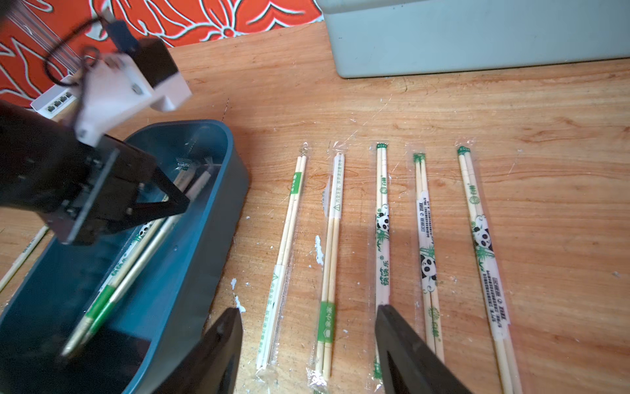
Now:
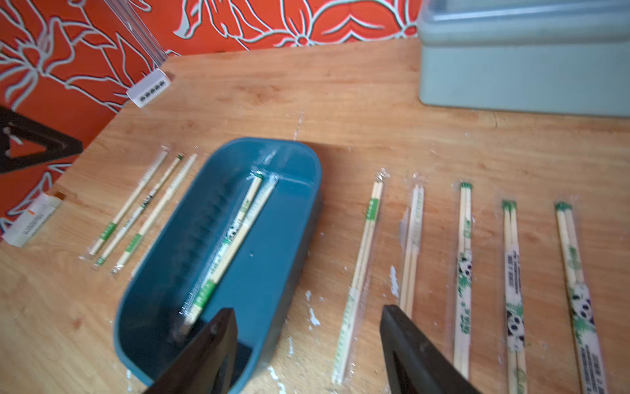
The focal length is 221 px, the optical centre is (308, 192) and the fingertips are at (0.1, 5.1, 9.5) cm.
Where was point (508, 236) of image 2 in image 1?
[419, 185]
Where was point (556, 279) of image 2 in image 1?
[461, 217]
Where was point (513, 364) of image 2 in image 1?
[428, 305]
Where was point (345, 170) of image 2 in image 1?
[270, 150]
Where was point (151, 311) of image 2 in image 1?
[47, 335]
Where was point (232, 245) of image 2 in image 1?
[142, 241]
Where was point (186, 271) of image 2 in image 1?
[97, 281]
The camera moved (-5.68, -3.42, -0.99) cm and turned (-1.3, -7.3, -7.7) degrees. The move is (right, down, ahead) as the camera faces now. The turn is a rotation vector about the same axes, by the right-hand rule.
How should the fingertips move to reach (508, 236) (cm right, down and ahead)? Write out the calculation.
In image 1: (419, 185)
Lens distortion: small
Corrected for the turn = (419, 185) rotated by (1.3, 7.3, 7.7) degrees = (457, 197)
Parallax in x = 457 - 508 = -51 px
Pixels from centre = 457 - 308 = 149 px
Depth = (focal length * move right - pixels from centre * move ahead) / parallax = (221 * (-5.68) - 149 * (-0.99)) / (-51) = (-1255.28 - (-147.51)) / (-51) = -1107.77 / (-51) = 21.7 cm
Right of the camera ~ 19.7 cm
Down from the camera ~ 4.1 cm
From the fingertips = (right, down, depth) - fingertips = (19.7, 4.1, 21.7) - (0.1, 5.1, 9.5) = (19.6, -1.0, 12.2) cm
Between the fingers? no
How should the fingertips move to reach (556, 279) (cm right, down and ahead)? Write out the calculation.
In image 1: (461, 217)
Lens distortion: small
Corrected for the turn = (461, 217) rotated by (1.3, 7.3, 7.7) degrees = (501, 239)
Parallax in x = 501 - 556 = -55 px
Pixels from centre = 501 - 308 = 193 px
Depth = (focal length * move right - pixels from centre * move ahead) / parallax = (221 * (-5.68) - 193 * (-0.99)) / (-55) = (-1255.28 - (-191.07)) / (-55) = -1064.21 / (-55) = 19.3 cm
Right of the camera ~ 21.8 cm
Down from the camera ~ 7.1 cm
From the fingertips = (right, down, depth) - fingertips = (21.8, 7.1, 19.3) - (0.1, 5.1, 9.5) = (21.7, 2.0, 9.8) cm
Between the fingers? no
